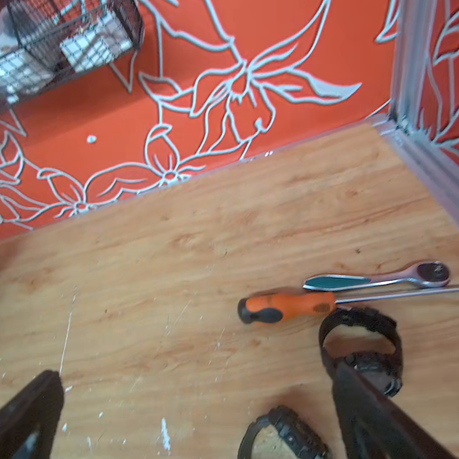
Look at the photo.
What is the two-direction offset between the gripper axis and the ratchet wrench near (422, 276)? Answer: right: 24 cm, down: 10 cm
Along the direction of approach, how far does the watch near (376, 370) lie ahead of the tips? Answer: 10 cm
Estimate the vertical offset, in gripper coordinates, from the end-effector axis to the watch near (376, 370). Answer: down: 13 cm
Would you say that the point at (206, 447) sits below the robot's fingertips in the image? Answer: yes
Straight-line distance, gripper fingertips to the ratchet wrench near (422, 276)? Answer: 33 cm
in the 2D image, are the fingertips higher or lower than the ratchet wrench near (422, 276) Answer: lower
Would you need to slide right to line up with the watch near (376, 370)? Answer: yes
